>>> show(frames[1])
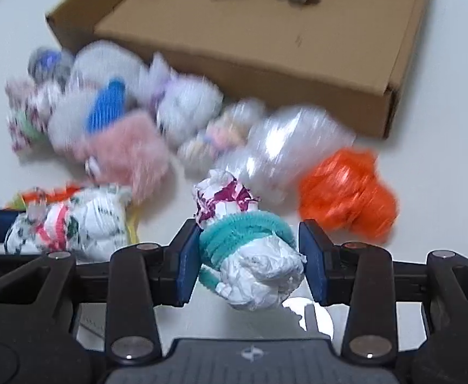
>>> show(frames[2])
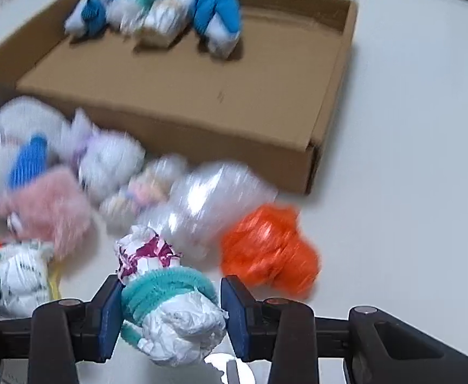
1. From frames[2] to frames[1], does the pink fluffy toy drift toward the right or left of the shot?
right
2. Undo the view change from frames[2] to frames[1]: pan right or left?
right
